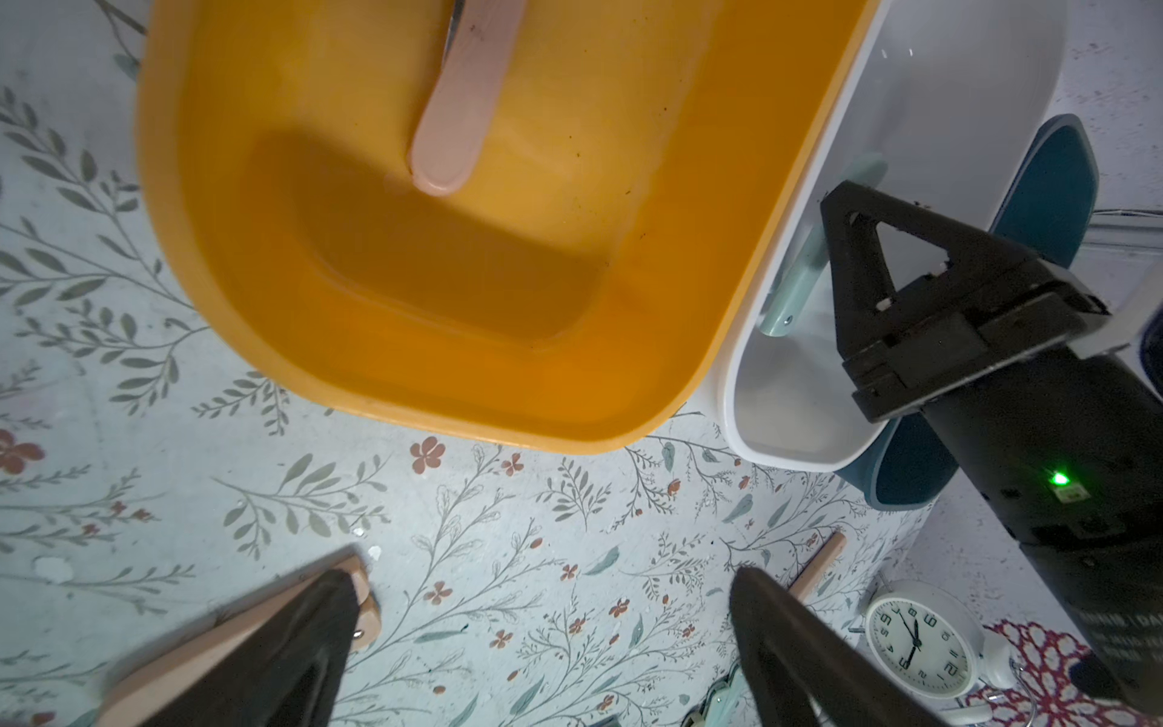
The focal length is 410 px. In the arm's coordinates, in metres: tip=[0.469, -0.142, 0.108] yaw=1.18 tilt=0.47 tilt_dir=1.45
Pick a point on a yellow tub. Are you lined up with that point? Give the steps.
Yellow tub: at (518, 311)
Going straight down, the gripper lands at: (451, 406)
Offset right in the image ≈ 0.032 m
Offset up in the image ≈ 0.038 m
Image right, in the arm's axes = (cos(yaw), sin(yaw)) = (cos(1.18), sin(1.18)) = (0.381, 0.925)
Image up, in the arm's axes = (-sin(yaw), cos(yaw)) = (-0.925, 0.381)
Move = offset right × image right + offset up × image up = 0.032 × (0.381, 0.925) + 0.038 × (-0.925, 0.381) = (-0.023, 0.044) m
Target = tip + move = (0.469, -0.142) + (-0.023, 0.044) = (0.446, -0.098) m
Length of the move = √((-0.023)² + 0.044²) = 0.050 m
Lined up (within 0.02 m)? 0.050 ≥ 0.02, so no
